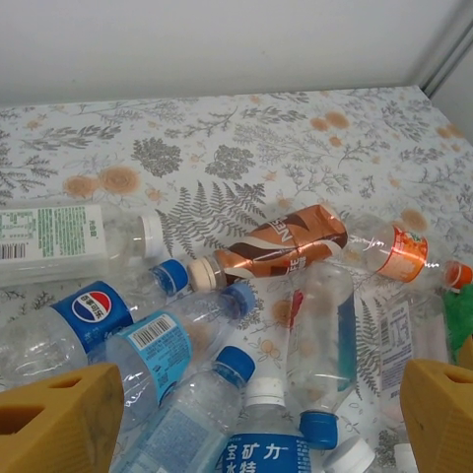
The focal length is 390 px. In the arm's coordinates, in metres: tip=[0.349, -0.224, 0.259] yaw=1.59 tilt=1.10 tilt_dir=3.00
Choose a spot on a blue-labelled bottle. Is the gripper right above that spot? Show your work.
Blue-labelled bottle: at (48, 342)
Spot straight below the gripper: (172, 467)
Error right in the picture ≈ -0.094 m
Error up in the picture ≈ 0.072 m
Picture right, in the arm's axes = (cos(yaw), sin(yaw)) = (cos(1.59), sin(1.59)) = (-0.019, 1.000)
Picture up, in the arm's axes = (-sin(yaw), cos(yaw)) = (-1.000, -0.019)
Move = error right × picture right + error up × picture up = -0.094 × (-0.019, 1.000) + 0.072 × (-1.000, -0.019) = (-0.070, -0.095) m
Target = tip + move = (0.349, -0.224) + (-0.070, -0.095) = (0.279, -0.319) m
Length of the move = √((-0.070)² + (-0.095)²) = 0.118 m
Lined up (within 0.02 m)? 0.118 ≥ 0.02, so no
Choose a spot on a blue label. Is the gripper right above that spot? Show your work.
Blue label: at (95, 310)
Spot straight below the gripper: (172, 467)
Error right in the picture ≈ -0.068 m
Error up in the picture ≈ 0.096 m
Picture right, in the arm's axes = (cos(yaw), sin(yaw)) = (cos(1.59), sin(1.59)) = (-0.019, 1.000)
Picture up, in the arm's axes = (-sin(yaw), cos(yaw)) = (-1.000, -0.019)
Move = error right × picture right + error up × picture up = -0.068 × (-0.019, 1.000) + 0.096 × (-1.000, -0.019) = (-0.095, -0.070) m
Target = tip + move = (0.349, -0.224) + (-0.095, -0.070) = (0.254, -0.294) m
Length of the move = √((-0.095)² + (-0.070)²) = 0.118 m
Lined up (within 0.02 m)? 0.118 ≥ 0.02, so no
